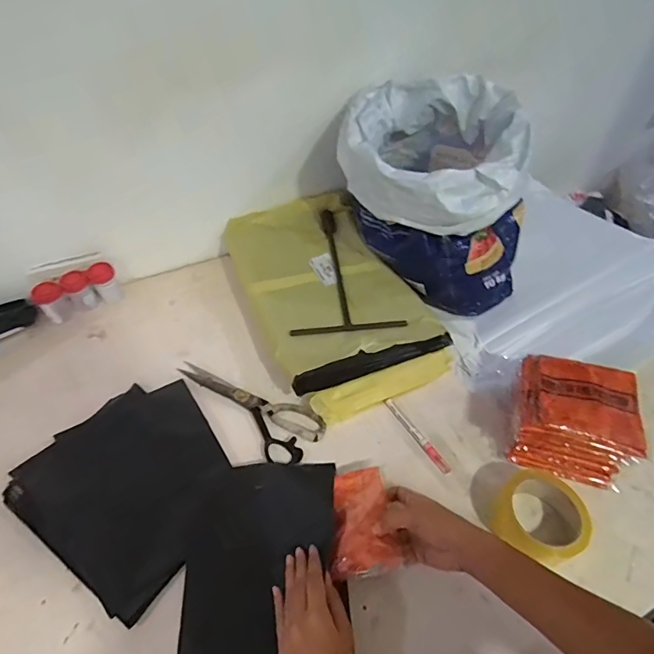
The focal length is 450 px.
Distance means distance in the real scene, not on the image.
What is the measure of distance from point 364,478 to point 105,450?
361mm

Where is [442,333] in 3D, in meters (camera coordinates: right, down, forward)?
(0.181, 0.010, 0.697)

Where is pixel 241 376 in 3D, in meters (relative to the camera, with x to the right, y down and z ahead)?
(-0.138, 0.080, 0.724)

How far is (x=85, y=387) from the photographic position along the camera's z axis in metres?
0.70

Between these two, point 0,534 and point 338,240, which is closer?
point 0,534

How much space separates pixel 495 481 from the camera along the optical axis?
62.7 centimetres

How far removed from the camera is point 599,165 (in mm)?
1283

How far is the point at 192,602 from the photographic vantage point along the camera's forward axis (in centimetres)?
51.2

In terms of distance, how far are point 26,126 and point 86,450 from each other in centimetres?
47.0

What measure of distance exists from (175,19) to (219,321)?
454mm

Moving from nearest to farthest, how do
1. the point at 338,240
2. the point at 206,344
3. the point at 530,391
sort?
1. the point at 530,391
2. the point at 206,344
3. the point at 338,240

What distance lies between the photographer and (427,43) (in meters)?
1.28

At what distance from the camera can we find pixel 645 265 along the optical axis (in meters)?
0.93

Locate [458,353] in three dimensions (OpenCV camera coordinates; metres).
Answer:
(0.218, 0.044, 0.739)

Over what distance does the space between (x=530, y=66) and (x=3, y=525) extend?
154.4 centimetres

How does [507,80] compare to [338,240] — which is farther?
[507,80]

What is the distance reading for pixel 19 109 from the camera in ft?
2.05

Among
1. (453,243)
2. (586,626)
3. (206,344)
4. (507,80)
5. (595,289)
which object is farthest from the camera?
(507,80)

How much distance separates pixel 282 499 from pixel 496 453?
0.30 metres

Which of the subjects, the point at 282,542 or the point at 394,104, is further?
the point at 394,104

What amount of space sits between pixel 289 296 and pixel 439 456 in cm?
33.1

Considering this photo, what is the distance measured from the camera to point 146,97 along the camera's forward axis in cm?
67.6

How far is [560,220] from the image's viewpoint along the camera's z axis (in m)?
1.04
